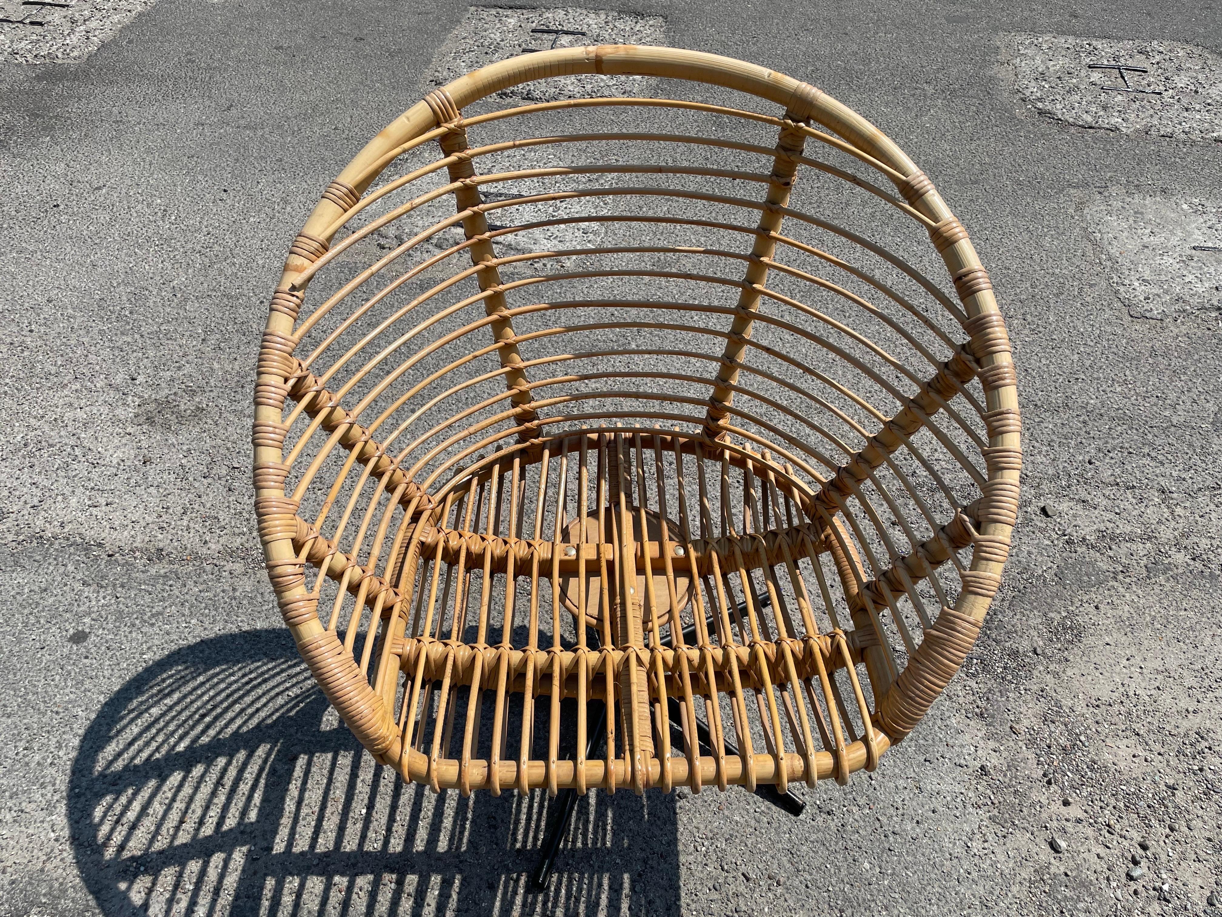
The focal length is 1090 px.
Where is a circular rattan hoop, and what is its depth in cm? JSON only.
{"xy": [633, 432], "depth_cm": 107.9}
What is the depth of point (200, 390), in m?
1.406
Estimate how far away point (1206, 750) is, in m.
1.096
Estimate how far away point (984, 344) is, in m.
0.816
